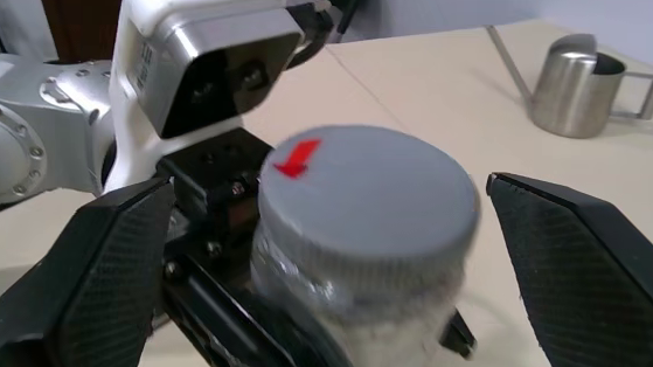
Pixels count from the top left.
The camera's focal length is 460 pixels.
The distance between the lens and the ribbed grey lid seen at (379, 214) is 9.4 centimetres.
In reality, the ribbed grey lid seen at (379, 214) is 4.7 centimetres wide.
